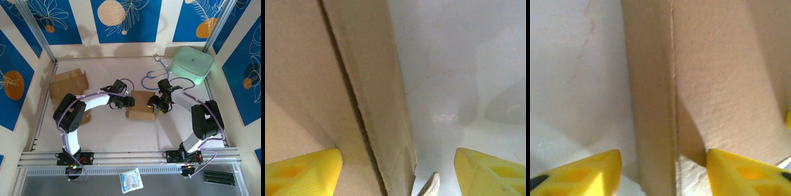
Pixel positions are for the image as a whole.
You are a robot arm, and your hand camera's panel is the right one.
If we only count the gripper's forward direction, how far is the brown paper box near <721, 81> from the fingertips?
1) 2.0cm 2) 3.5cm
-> 1) 2.0cm
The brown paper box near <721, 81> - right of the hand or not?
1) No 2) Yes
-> 2) Yes
